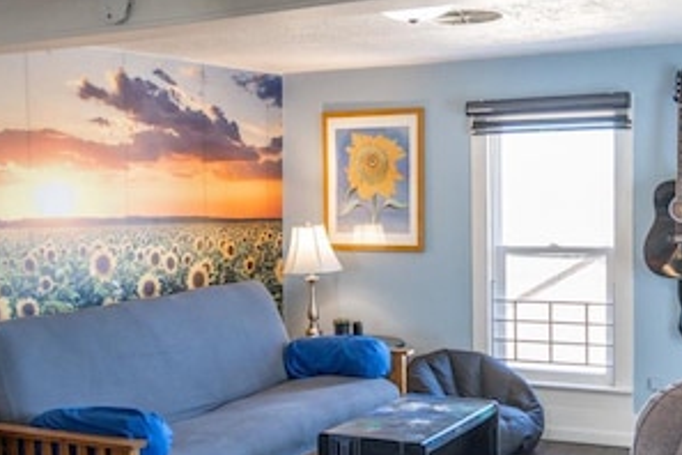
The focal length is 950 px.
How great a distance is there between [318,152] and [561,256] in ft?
5.60

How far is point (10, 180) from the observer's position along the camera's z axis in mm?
4421

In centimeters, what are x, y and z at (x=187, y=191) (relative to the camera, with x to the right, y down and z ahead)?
(-86, -20, 546)

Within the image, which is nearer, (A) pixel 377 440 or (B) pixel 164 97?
(A) pixel 377 440

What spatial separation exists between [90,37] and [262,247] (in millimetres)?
2784

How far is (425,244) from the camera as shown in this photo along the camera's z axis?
19.2 feet

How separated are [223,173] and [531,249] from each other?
1.89 metres

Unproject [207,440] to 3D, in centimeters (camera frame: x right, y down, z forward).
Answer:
(-52, 84, 376)

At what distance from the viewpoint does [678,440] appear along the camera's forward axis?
2071mm

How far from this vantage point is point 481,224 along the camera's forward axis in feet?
18.5

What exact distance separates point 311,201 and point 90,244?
69.6 inches

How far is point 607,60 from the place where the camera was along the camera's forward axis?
17.2 ft

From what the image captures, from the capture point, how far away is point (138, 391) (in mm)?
4184

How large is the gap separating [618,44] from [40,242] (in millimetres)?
3122

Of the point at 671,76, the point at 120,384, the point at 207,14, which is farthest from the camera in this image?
the point at 671,76

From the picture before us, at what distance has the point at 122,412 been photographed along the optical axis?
339 centimetres

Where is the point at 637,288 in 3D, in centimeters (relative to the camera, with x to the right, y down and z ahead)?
(166, 34, 520)

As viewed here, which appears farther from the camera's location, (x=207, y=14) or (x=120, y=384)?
(x=120, y=384)

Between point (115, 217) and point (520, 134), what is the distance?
2327 millimetres

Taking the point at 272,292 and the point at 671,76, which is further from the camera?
the point at 272,292

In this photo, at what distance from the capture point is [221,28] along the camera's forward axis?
3.33 meters

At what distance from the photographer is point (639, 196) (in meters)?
5.18

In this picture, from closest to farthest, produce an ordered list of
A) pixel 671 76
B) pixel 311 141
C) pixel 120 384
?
1. pixel 120 384
2. pixel 671 76
3. pixel 311 141
